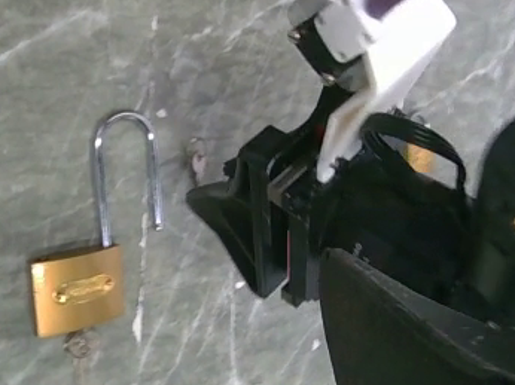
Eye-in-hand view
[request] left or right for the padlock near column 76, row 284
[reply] left
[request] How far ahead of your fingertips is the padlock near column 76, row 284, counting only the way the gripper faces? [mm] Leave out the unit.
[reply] 90
